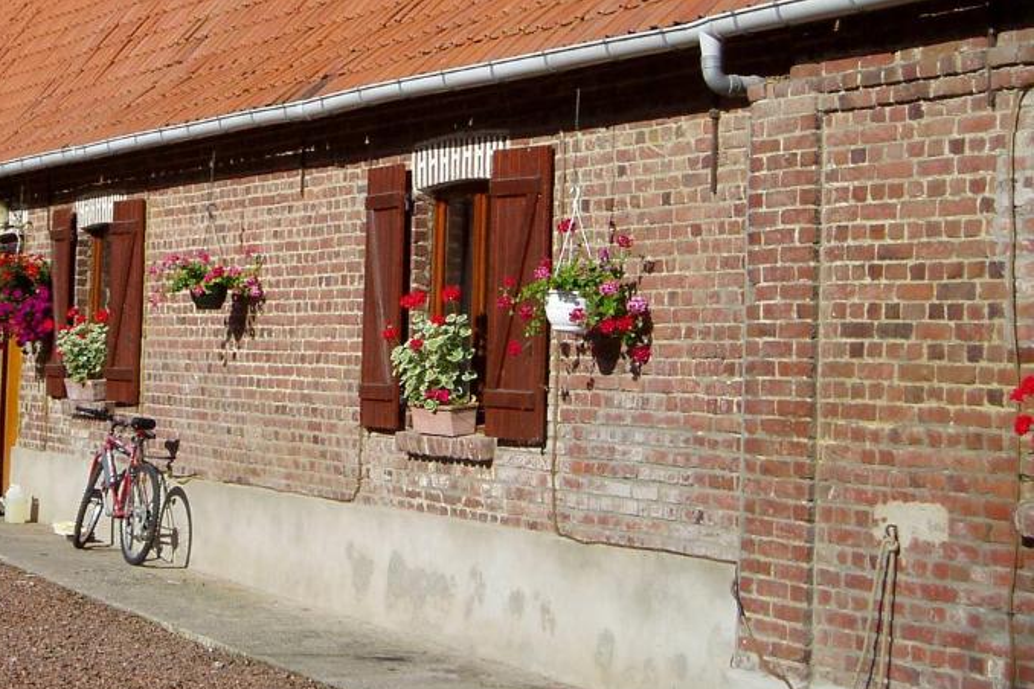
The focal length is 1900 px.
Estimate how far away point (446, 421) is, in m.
10.516
